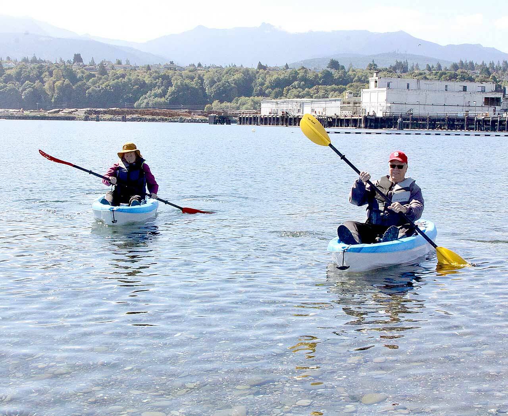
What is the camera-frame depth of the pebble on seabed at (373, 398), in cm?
671.1
